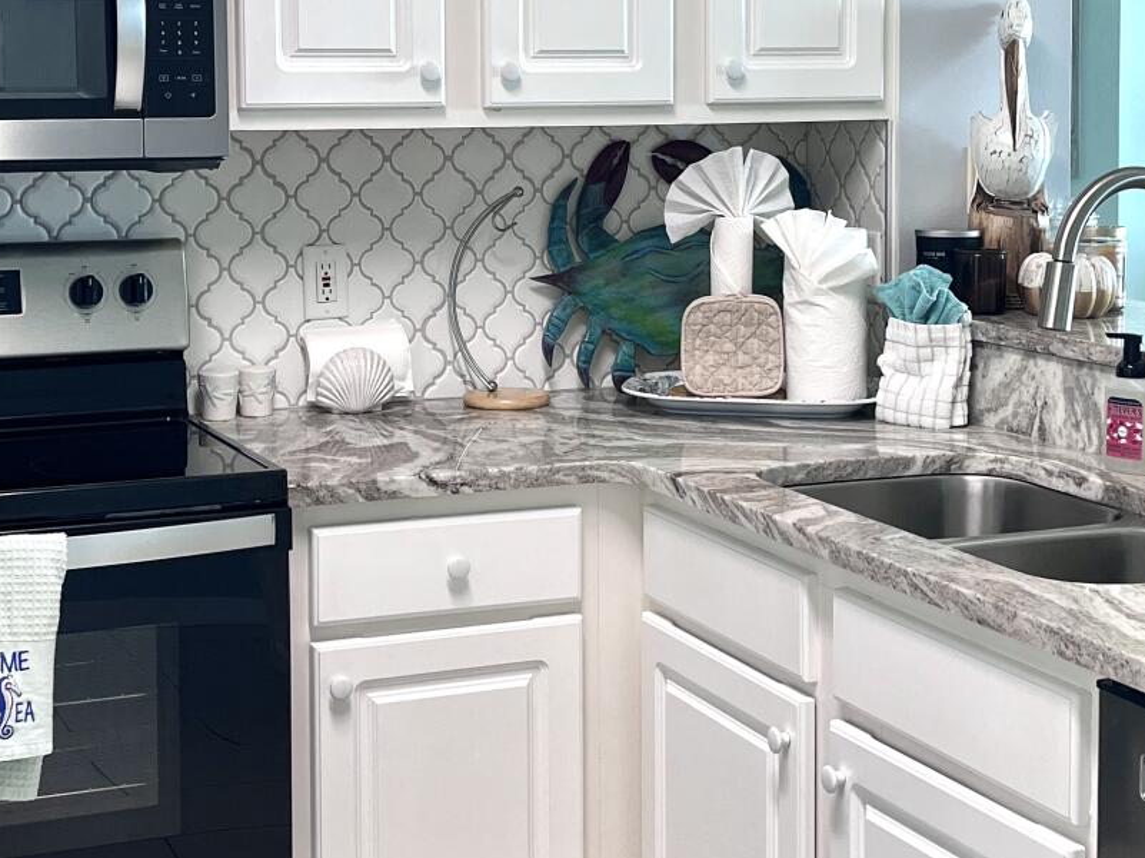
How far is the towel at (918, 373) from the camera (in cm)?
330.7
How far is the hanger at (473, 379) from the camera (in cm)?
357.2
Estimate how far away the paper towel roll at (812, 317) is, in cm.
353.5
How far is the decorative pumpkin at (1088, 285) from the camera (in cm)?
326.6
